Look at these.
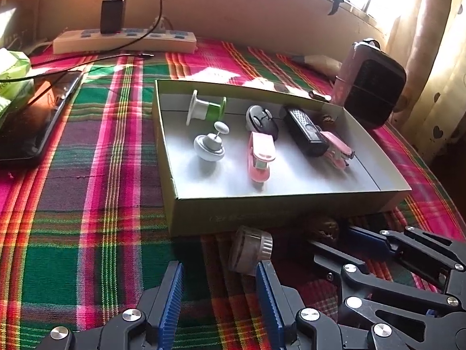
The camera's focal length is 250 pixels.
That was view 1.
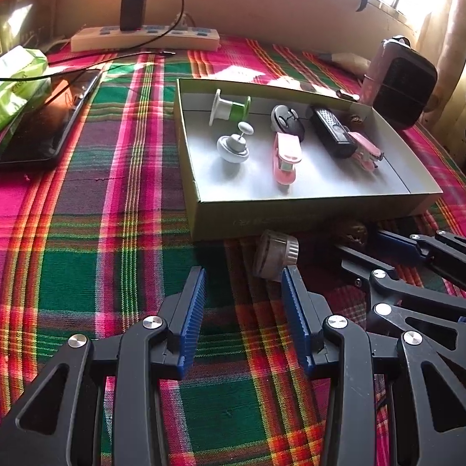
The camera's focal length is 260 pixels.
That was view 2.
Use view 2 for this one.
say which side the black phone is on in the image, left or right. left
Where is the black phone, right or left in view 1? left
